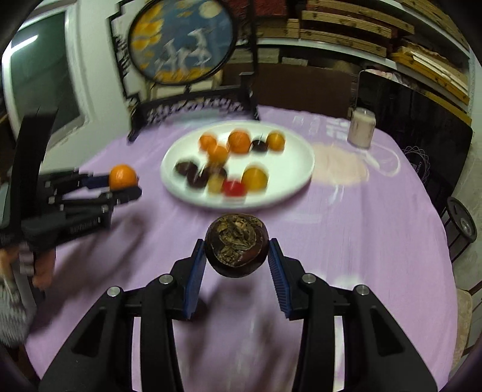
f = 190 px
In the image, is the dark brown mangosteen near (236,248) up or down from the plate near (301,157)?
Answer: down
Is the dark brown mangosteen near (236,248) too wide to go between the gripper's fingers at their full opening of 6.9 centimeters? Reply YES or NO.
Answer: NO
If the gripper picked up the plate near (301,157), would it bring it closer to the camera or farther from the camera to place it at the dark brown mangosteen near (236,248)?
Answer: closer
